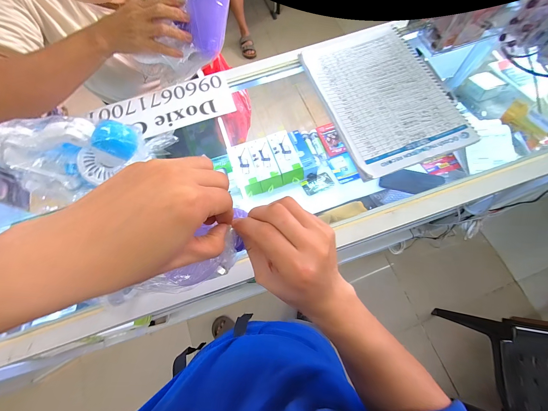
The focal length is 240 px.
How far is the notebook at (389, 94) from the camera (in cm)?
44.0
